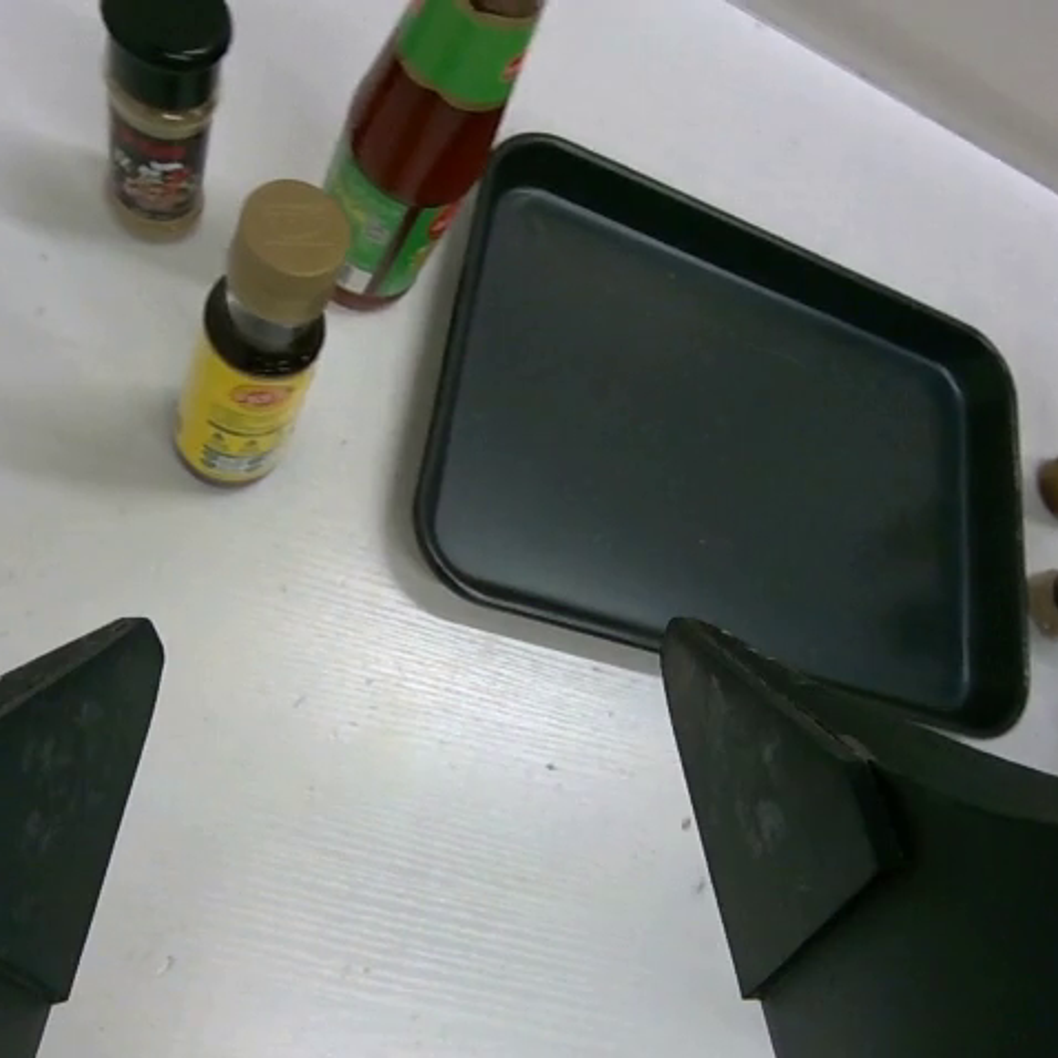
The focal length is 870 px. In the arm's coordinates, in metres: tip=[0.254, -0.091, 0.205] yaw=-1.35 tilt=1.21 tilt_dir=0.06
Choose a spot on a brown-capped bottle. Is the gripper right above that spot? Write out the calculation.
Brown-capped bottle: at (262, 337)
Spot straight below the gripper: (231, 731)
Offset right in the picture ≈ -0.016 m, ignoring height (the point only appears right of the landing spot because of the viewpoint)
Offset up in the picture ≈ 0.097 m
Picture right, in the arm's axes = (cos(yaw), sin(yaw)) = (cos(-1.35), sin(-1.35)) = (0.219, -0.976)
Picture up, in the arm's axes = (-sin(yaw), cos(yaw)) = (0.976, 0.219)
Move = offset right · picture right + offset up · picture up = -0.016 · (0.219, -0.976) + 0.097 · (0.976, 0.219) = (0.091, 0.037) m
New position = tip + move = (0.254, -0.091) + (0.091, 0.037) = (0.345, -0.054) m
Distance to move = √(0.091² + 0.037²) = 0.098 m
Lined up (within 0.02 m)? 0.098 ≥ 0.02, so no
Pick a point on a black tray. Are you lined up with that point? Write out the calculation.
Black tray: at (696, 421)
Spot straight below the gripper: (231, 731)
Offset right in the picture ≈ 0.221 m
Offset up in the picture ≈ 0.157 m
Picture right, in the arm's axes = (cos(yaw), sin(yaw)) = (cos(-1.35), sin(-1.35)) = (0.219, -0.976)
Picture up, in the arm's axes = (-sin(yaw), cos(yaw)) = (0.976, 0.219)
Move = offset right · picture right + offset up · picture up = 0.221 · (0.219, -0.976) + 0.157 · (0.976, 0.219) = (0.202, -0.181) m
New position = tip + move = (0.254, -0.091) + (0.202, -0.181) = (0.456, -0.272) m
Distance to move = √(0.202² + (-0.181)²) = 0.271 m
Lined up (within 0.02 m)? 0.271 ≥ 0.02, so no
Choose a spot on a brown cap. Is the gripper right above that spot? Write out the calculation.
Brown cap: at (291, 242)
Spot straight below the gripper: (231, 731)
Offset right in the picture ≈ -0.015 m, ignoring height (the point only appears right of the landing spot because of the viewpoint)
Offset up in the picture ≈ 0.106 m
Picture right, in the arm's axes = (cos(yaw), sin(yaw)) = (cos(-1.35), sin(-1.35)) = (0.219, -0.976)
Picture up, in the arm's axes = (-sin(yaw), cos(yaw)) = (0.976, 0.219)
Move = offset right · picture right + offset up · picture up = -0.015 · (0.219, -0.976) + 0.106 · (0.976, 0.219) = (0.100, 0.038) m
New position = tip + move = (0.254, -0.091) + (0.100, 0.038) = (0.354, -0.053) m
Distance to move = √(0.100² + 0.038²) = 0.107 m
Lined up (within 0.02 m)? 0.107 ≥ 0.02, so no
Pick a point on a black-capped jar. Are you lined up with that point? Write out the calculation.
Black-capped jar: at (169, 45)
Spot straight below the gripper: (231, 731)
Offset right in the picture ≈ -0.048 m
Offset up in the picture ≈ 0.199 m
Picture right, in the arm's axes = (cos(yaw), sin(yaw)) = (cos(-1.35), sin(-1.35)) = (0.219, -0.976)
Picture up, in the arm's axes = (-sin(yaw), cos(yaw)) = (0.976, 0.219)
Move = offset right · picture right + offset up · picture up = -0.048 · (0.219, -0.976) + 0.199 · (0.976, 0.219) = (0.184, 0.090) m
New position = tip + move = (0.254, -0.091) + (0.184, 0.090) = (0.438, -0.001) m
Distance to move = √(0.184² + 0.090²) = 0.205 m
Lined up (within 0.02 m)? 0.205 ≥ 0.02, so no
